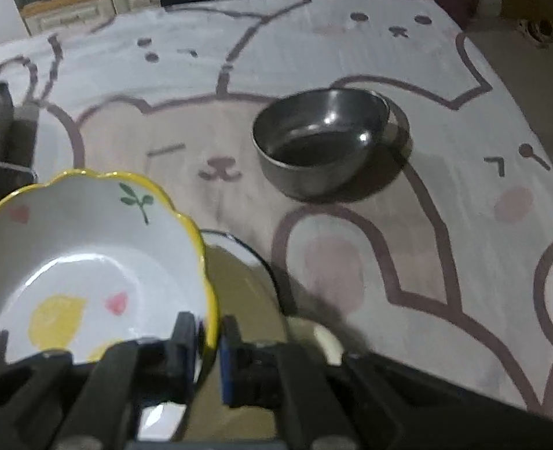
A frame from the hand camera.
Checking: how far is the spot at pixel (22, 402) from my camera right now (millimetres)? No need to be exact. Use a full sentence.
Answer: The spot at pixel (22, 402) sits 60 millimetres from the camera.
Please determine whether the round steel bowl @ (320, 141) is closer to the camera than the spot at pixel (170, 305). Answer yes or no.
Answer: no
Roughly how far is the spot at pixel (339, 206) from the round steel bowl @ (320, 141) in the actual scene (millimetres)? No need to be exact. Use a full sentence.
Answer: Going straight from the spot at pixel (339, 206) to the round steel bowl @ (320, 141) covers 64 millimetres.
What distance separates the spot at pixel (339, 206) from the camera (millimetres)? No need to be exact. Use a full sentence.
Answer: The depth at the spot at pixel (339, 206) is 335 millimetres.
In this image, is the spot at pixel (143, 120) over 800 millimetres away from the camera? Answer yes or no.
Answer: no
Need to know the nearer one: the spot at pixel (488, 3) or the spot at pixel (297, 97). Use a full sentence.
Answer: Between the spot at pixel (488, 3) and the spot at pixel (297, 97), the lens is nearest to the spot at pixel (297, 97).
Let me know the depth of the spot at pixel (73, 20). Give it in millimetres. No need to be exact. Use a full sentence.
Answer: The distance from the camera to the spot at pixel (73, 20) is 1893 millimetres.
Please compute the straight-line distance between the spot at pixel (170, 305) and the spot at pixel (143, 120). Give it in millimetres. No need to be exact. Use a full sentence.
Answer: The vector from the spot at pixel (170, 305) to the spot at pixel (143, 120) has a length of 291 millimetres.
